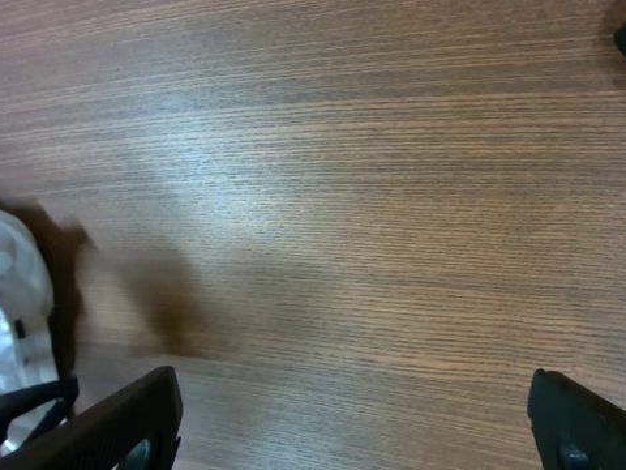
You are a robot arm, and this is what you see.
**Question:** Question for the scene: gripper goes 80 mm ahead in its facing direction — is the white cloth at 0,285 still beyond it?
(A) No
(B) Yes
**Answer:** (B)

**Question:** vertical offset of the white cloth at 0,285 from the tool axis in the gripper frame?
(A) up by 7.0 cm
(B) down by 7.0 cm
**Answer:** (B)

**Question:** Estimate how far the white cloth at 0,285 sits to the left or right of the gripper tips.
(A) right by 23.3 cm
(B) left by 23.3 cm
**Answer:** (B)

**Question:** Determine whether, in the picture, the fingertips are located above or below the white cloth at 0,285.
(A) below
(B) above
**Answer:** (A)

